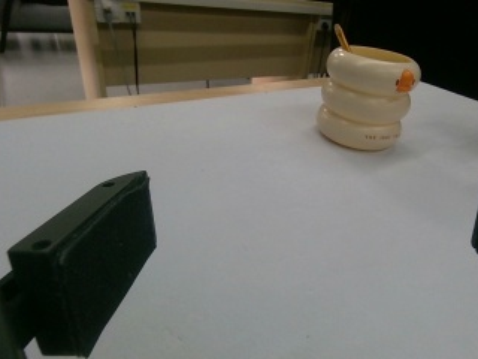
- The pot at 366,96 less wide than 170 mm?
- yes
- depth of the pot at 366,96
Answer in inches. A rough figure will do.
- around 13 in
